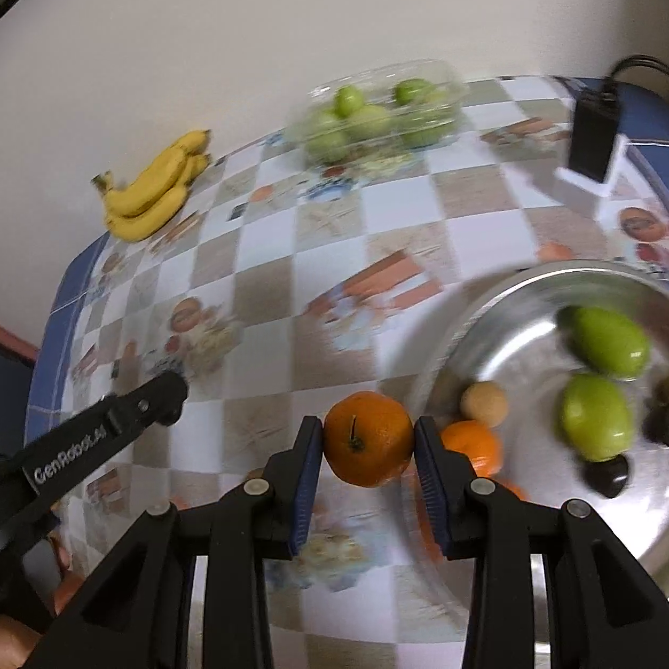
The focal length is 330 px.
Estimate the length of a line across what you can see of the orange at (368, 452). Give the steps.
Real size ≈ 3.6 cm
Edge pixels: (368, 391), (368, 486)
Size in pixels = 486 - 391 = 95 px
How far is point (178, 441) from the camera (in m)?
0.251
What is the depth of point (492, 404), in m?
0.173
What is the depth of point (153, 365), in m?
0.296
